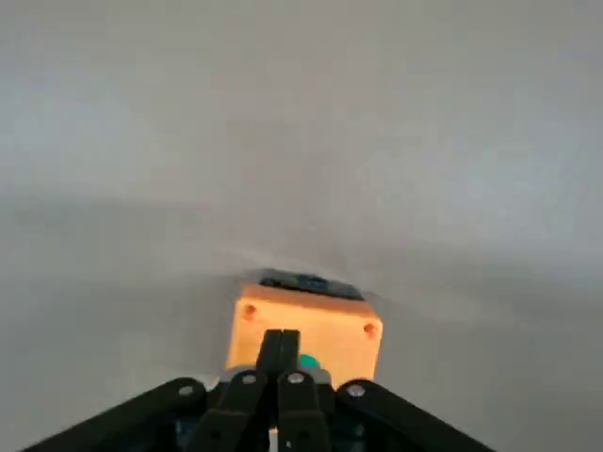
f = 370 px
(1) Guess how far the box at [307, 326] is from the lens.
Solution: About 204 millimeters.
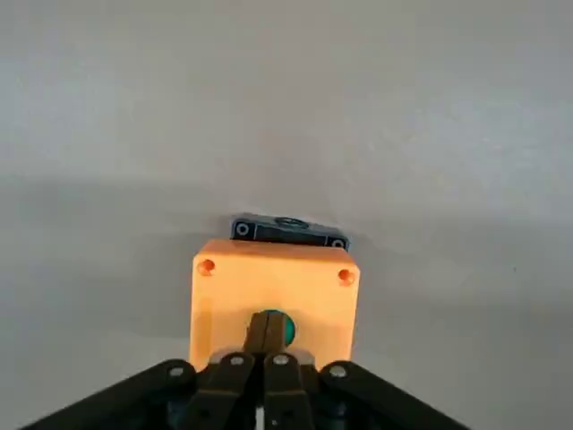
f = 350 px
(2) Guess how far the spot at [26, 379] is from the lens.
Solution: About 248 millimeters.
